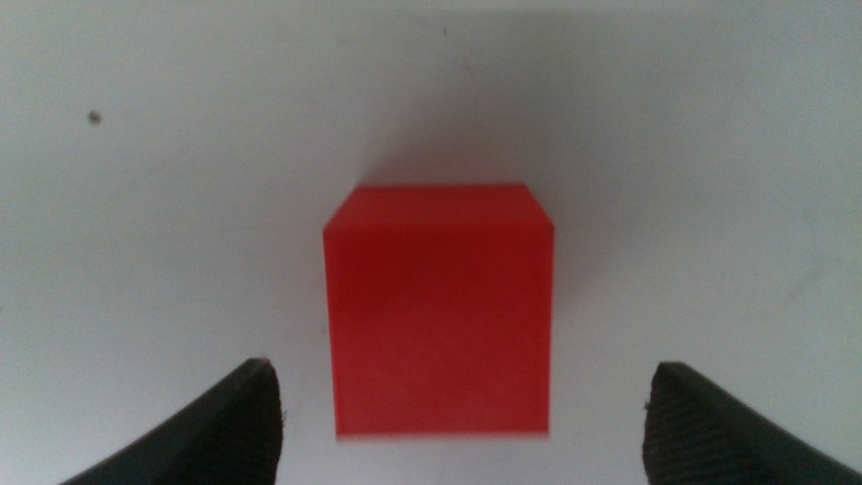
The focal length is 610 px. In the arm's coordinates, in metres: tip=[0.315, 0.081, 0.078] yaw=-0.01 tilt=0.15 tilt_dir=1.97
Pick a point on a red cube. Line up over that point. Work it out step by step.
Red cube: pixel (441, 310)
Where the gripper would land: (466, 354)
Error right in the picture ~ -0.006 m
Error up in the picture ~ 0.011 m
Picture right, in the arm's axes = (cos(yaw), sin(yaw)) = (cos(-0.01), sin(-0.01)) = (1.000, -0.010)
Picture up, in the arm's axes = (-sin(yaw), cos(yaw)) = (0.010, 1.000)
Move = error right * picture right + error up * picture up = -0.006 * (1.000, -0.010) + 0.011 * (0.010, 1.000) = (-0.006, 0.011) m
Target = tip + move = (0.315, 0.081) + (-0.006, 0.011) = (0.309, 0.092) m
Length of the move = sqrt((-0.006)**2 + 0.011**2) = 0.013 m
Lined up before the move (within 0.02 m)? 0.013 < 0.02, so yes
